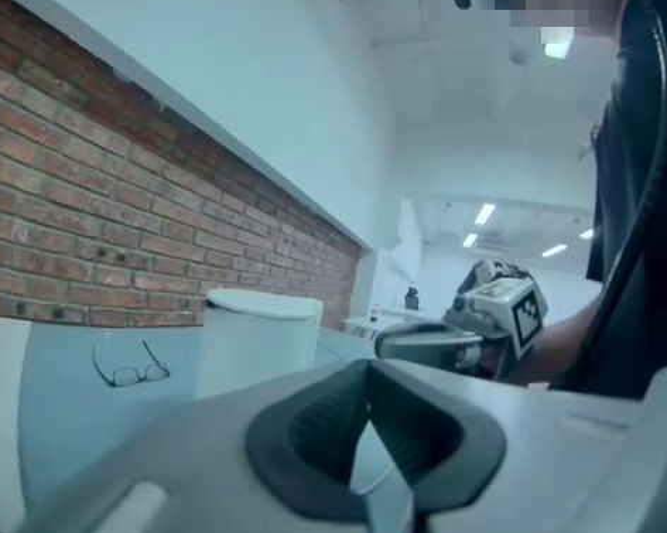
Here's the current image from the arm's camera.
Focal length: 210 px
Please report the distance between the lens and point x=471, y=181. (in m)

1.84

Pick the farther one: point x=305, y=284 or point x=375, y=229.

point x=375, y=229

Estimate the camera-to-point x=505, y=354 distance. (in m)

0.17

